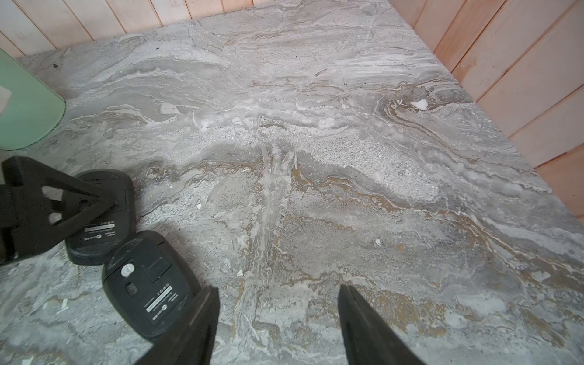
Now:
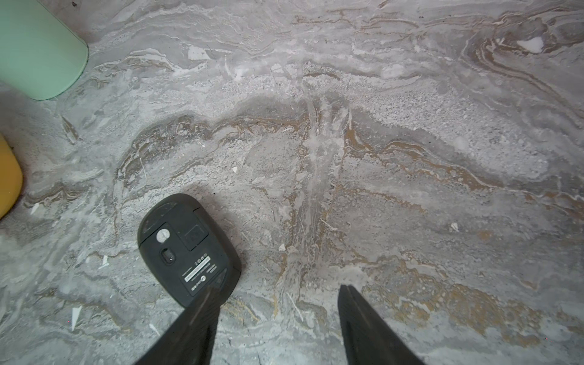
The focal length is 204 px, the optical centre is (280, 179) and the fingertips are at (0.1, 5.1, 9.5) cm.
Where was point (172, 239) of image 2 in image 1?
[136, 273]
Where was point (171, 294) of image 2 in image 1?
[133, 327]
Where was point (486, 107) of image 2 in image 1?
[393, 149]
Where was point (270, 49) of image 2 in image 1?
[231, 106]
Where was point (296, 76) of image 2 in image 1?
[252, 127]
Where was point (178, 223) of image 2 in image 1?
[143, 257]
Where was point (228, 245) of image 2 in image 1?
[191, 275]
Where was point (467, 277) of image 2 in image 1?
[389, 283]
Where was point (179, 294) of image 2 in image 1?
[141, 327]
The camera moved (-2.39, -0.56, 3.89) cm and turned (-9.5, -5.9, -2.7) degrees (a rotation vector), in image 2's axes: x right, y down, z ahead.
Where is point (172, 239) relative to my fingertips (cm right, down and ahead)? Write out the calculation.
Match in image 1: (136, 273)
Lens distortion: small, but non-square pixels can throw off triangulation
Estimated depth: about 16.9 cm
Right of the camera: about -8.9 cm
Down from the camera: about 4.6 cm
From the fingertips = (right, down, depth) - fingertips = (-8.9, 4.6, 16.9) - (0.1, 5.1, 9.5) = (-9.0, -0.5, 7.4) cm
Between the fingers? no
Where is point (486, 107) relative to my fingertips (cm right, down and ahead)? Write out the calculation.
Match in image 1: (393, 149)
Lens distortion: small
Corrected for the turn = (393, 149) rotated by (9.5, 5.9, 2.7) degrees = (430, 116)
Disparity in x = 430 - 486 = -56 px
Pixels from centre = 430 - 280 = 150 px
Depth = (focal length * move right - pixels from centre * move ahead) / disparity = (204 * (-2.39) - 150 * 3.89) / (-56) = (-487.56 - 583.5) / (-56) = -1071.06 / (-56) = 19.1 cm
Right of the camera: about 19.4 cm
Down from the camera: about -6.3 cm
From the fingertips = (right, down, depth) - fingertips = (19.4, -6.3, 19.1) - (0.1, 5.1, 9.5) = (19.3, -11.4, 9.6) cm
Between the fingers? no
